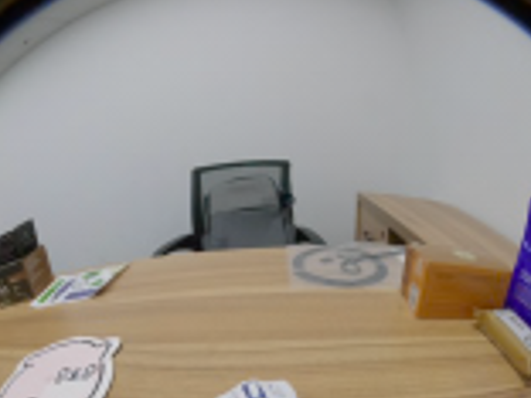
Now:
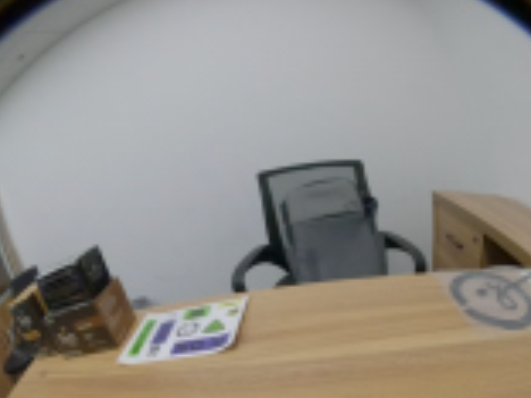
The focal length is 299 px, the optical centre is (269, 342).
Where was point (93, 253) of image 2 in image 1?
[28, 224]
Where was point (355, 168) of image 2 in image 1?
[283, 167]
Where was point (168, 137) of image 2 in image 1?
[126, 131]
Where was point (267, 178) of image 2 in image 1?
[200, 174]
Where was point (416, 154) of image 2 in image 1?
[354, 159]
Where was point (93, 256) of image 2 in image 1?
[27, 226]
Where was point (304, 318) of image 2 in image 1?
[159, 276]
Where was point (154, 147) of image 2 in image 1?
[113, 140]
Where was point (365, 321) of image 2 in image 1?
[201, 277]
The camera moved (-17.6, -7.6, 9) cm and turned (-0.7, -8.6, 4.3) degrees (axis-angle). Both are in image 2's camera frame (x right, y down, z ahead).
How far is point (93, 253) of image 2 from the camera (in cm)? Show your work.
Same point in image 1: (28, 224)
Lens distortion: too large to triangulate
Depth by eye ≈ 41.7 cm
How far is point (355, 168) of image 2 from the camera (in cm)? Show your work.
Same point in image 1: (283, 167)
Lens distortion: too large to triangulate
Depth by eye ≈ 98.4 cm
